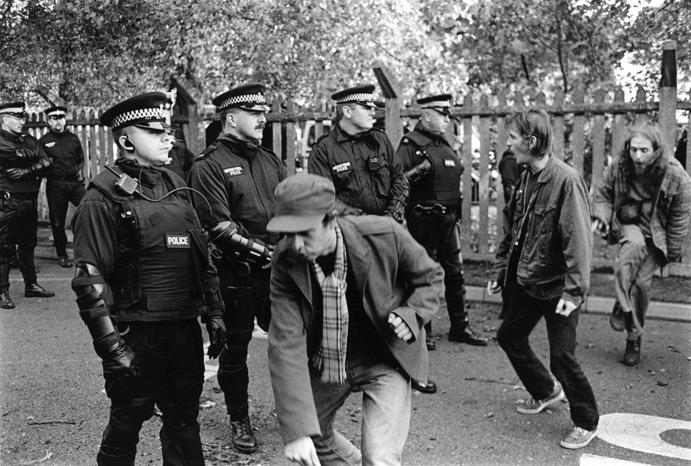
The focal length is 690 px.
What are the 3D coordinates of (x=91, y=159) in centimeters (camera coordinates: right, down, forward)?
(-413, -120, 1127)

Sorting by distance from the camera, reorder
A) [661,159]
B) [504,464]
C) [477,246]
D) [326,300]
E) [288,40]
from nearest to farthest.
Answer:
[326,300]
[504,464]
[661,159]
[477,246]
[288,40]

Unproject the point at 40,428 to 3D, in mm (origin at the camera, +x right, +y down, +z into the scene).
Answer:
(-1943, 1244, 4418)

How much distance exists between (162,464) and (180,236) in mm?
1451

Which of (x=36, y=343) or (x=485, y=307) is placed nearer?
(x=36, y=343)

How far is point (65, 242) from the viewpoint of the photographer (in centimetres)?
1008

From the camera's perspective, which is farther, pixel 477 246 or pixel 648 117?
pixel 477 246

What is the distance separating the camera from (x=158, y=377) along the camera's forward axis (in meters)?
3.32

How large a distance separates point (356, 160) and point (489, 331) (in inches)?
96.4

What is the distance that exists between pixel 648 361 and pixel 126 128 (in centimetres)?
470

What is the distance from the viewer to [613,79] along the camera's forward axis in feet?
33.4

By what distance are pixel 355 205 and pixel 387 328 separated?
9.13ft

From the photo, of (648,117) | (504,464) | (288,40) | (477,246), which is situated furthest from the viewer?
(288,40)

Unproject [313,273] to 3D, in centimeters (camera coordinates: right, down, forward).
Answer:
(-13, 16, 277)

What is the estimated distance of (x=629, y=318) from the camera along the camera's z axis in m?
5.92

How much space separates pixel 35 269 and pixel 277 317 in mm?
7145

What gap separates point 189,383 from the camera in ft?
11.2

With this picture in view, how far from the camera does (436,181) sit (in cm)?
647

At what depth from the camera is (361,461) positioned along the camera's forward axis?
2893 mm

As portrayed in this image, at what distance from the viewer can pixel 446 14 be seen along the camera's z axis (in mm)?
11266

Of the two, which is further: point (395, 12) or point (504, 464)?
point (395, 12)

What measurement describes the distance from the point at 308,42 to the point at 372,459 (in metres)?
9.61

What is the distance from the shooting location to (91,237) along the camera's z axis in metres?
3.15
